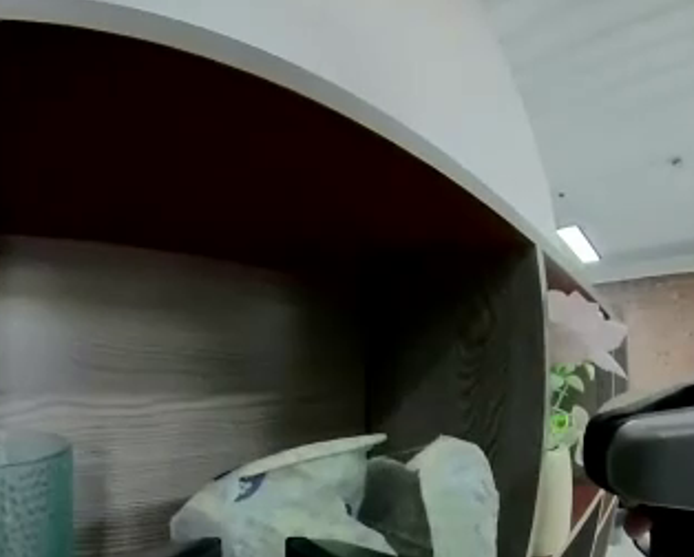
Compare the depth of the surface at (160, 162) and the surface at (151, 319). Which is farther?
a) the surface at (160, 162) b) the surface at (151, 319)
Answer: b) the surface at (151, 319)
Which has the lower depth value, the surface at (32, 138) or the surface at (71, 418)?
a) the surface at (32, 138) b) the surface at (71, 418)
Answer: a) the surface at (32, 138)
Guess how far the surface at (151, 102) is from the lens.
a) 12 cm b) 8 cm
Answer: b) 8 cm
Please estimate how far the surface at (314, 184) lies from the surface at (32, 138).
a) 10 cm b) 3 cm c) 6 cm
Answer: a) 10 cm
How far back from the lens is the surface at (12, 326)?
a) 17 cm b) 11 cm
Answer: b) 11 cm
